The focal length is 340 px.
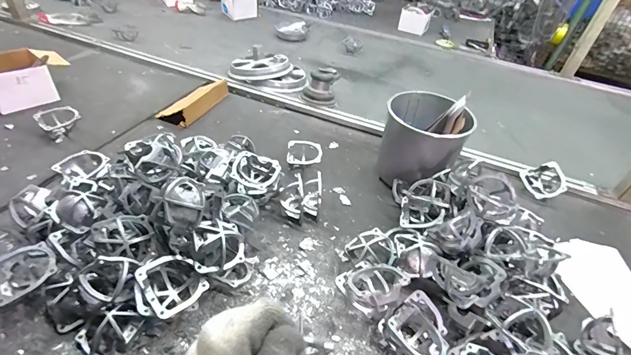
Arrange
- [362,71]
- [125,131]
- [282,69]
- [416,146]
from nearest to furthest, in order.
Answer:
[416,146] < [125,131] < [282,69] < [362,71]

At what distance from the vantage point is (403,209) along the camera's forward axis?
66.9 cm

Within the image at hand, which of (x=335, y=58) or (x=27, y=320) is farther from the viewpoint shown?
(x=335, y=58)

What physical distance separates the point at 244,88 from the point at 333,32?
68.4 cm

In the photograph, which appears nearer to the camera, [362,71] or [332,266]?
[332,266]

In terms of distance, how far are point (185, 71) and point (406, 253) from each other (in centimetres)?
90.8

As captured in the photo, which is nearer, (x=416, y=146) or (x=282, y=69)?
(x=416, y=146)

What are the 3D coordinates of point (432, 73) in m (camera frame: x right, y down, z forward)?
(0.474, -0.421, 1.362)

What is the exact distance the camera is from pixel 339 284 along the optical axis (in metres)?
0.517

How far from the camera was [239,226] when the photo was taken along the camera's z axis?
1.825ft

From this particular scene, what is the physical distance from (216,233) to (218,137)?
45.0cm

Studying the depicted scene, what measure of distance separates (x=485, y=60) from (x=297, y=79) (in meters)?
0.862

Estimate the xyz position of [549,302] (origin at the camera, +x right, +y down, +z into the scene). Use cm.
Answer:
(39.8, 21.3, 57.3)

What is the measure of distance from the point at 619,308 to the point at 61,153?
115.0 cm

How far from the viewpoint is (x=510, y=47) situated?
2375 mm

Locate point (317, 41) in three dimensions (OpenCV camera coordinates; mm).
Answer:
(9, -595, 1475)

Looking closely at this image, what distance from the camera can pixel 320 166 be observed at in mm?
809

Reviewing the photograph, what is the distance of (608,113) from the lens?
4.304 feet

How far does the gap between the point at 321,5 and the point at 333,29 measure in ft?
1.222

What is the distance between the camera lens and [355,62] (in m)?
1.372

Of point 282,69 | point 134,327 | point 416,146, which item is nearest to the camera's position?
point 134,327

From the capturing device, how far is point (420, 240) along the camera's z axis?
563mm

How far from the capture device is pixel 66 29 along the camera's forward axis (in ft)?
4.064
